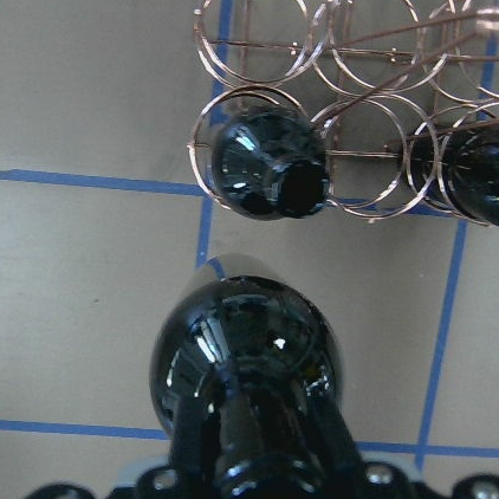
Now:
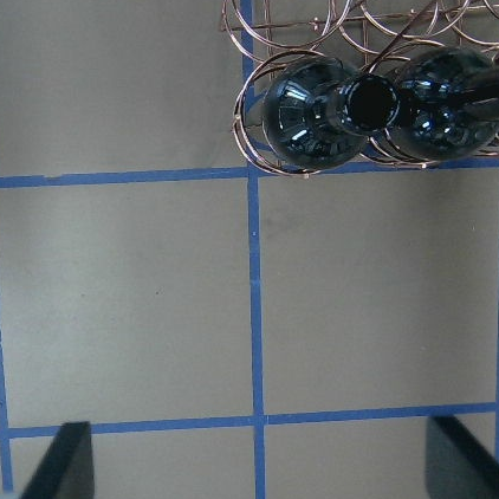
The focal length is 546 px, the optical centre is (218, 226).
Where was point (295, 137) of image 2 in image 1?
[236, 186]
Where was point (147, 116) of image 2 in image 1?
[107, 121]
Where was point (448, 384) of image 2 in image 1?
[374, 423]
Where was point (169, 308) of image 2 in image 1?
[107, 317]
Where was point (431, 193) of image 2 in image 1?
[384, 236]
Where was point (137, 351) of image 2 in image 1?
[70, 356]
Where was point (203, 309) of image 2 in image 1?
[142, 322]
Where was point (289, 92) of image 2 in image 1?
[239, 138]
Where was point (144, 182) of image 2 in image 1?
[97, 188]
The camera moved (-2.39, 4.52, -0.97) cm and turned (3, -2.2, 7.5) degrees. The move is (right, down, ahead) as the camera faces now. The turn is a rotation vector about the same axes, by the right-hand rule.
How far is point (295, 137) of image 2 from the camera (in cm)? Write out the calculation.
Same point in image 1: (236, 186)
Lens distortion: small
Corrected for the turn = (236, 186) rotated by (-3, 2.2, -7.5) degrees = (253, 211)
Parallax in y = 211 - 137 = 74 px
Pixels from centre = 211 - 226 = -15 px
Depth = (focal length * move down - pixels from centre * move ahead) / parallax = (546 * 4.52 - (-15) * (-0.97)) / 74 = (2467.92 - 14.55) / 74 = 2453.37 / 74 = 33.2 cm
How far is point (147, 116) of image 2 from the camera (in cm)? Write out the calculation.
Same point in image 1: (107, 121)
Lens distortion: small
Corrected for the turn = (107, 121) rotated by (-3, 2.2, -7.5) degrees = (119, 165)
Parallax in y = 165 - 116 = 49 px
Pixels from centre = 165 - 226 = -61 px
Depth = (focal length * move down - pixels from centre * move ahead) / parallax = (546 * 4.52 - (-61) * (-0.97)) / 49 = (2467.92 - 59.17) / 49 = 2408.75 / 49 = 49.2 cm
